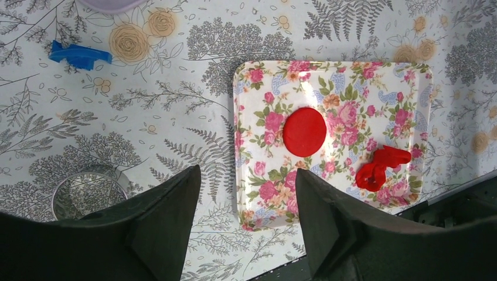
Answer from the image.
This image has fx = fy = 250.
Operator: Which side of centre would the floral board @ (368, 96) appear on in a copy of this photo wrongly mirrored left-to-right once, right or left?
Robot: Left
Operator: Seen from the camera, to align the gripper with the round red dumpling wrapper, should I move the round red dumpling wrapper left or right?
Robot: Left
